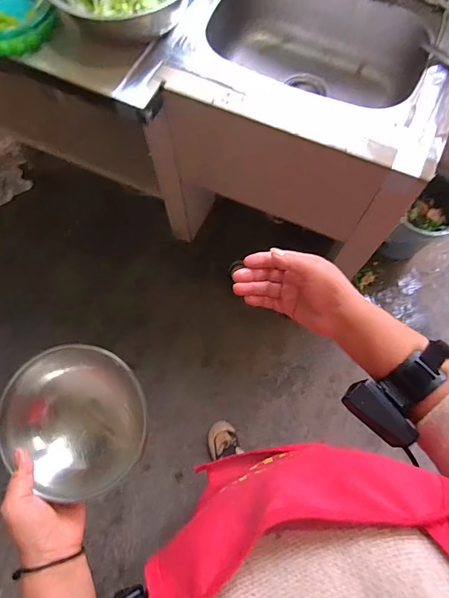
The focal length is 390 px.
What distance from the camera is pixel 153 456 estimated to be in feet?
4.353

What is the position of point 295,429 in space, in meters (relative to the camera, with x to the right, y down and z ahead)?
(0.235, 0.432, 1.306)

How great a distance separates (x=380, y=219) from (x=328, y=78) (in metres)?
0.436

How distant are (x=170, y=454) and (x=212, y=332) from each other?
435mm

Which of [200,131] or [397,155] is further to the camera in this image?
[200,131]

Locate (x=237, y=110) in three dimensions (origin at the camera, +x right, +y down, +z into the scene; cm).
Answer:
(2.7, -37.5, 76.4)

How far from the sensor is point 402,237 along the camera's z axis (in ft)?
4.310

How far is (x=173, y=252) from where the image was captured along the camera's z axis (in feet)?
5.051

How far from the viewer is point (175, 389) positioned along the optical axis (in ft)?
4.459

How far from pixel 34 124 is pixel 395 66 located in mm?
1222

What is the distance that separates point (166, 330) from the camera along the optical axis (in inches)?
57.34

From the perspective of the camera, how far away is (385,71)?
0.949 meters

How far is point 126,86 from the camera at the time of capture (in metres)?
0.790

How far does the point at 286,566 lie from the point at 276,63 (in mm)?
1145

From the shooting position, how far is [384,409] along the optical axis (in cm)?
37.6

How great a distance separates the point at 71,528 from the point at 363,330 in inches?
13.86

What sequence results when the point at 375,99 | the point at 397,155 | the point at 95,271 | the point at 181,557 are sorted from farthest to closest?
1. the point at 95,271
2. the point at 375,99
3. the point at 397,155
4. the point at 181,557

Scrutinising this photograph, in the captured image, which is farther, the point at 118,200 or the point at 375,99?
the point at 118,200

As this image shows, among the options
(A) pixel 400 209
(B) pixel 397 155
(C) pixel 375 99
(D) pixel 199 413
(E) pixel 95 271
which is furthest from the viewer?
(E) pixel 95 271

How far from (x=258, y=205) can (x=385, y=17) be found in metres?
0.527

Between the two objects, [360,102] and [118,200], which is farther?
[118,200]

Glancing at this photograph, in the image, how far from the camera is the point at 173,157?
1.000 metres

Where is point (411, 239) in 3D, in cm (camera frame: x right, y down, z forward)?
(62.3, -19.7, 129.2)
